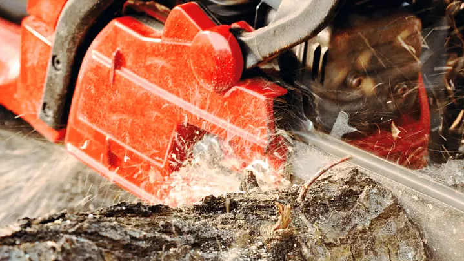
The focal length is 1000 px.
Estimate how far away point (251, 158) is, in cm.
63.0
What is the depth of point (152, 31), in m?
0.679
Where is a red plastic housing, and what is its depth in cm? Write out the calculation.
Pixel: (169, 100)
Edges: (72, 104), (284, 94)
Span in pixels = √((284 − 72)² + (104 − 94)²) = 212 px
Physical span ≈ 14.1 cm
Depth = focal length × physical span ÷ span in pixels = 1000 × 14.1 ÷ 212 = 66.5 cm
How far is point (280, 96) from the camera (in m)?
0.627
